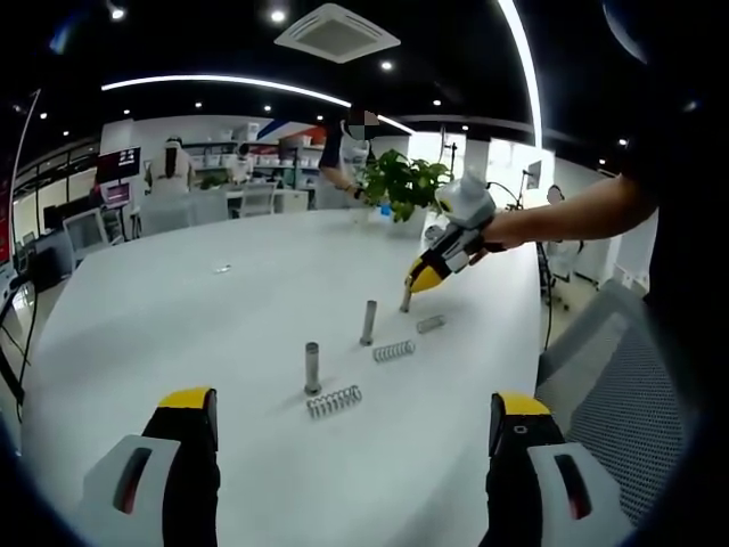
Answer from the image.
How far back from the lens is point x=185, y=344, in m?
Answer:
0.24
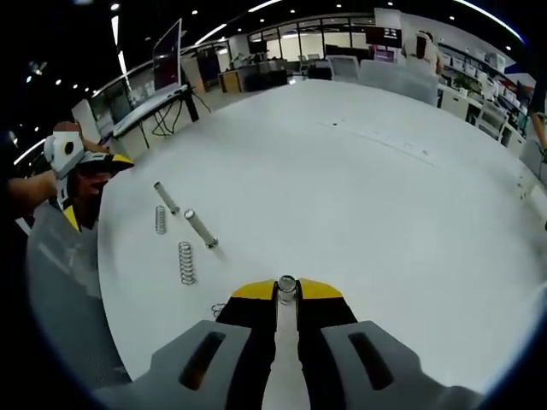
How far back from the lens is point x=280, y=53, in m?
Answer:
4.30
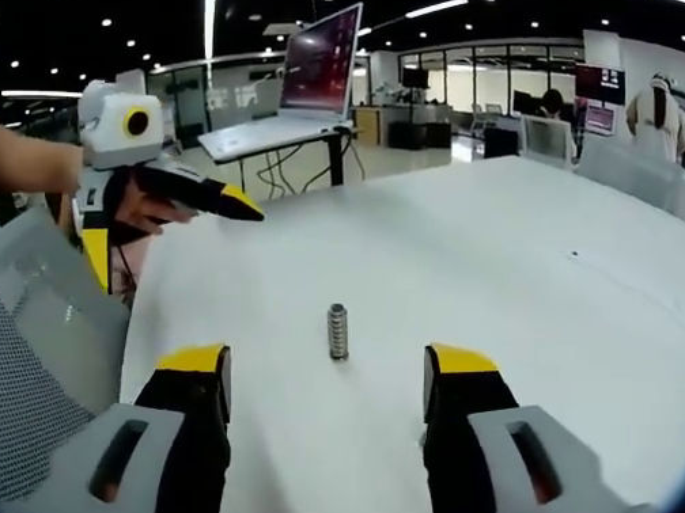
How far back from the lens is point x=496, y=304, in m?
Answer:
0.28
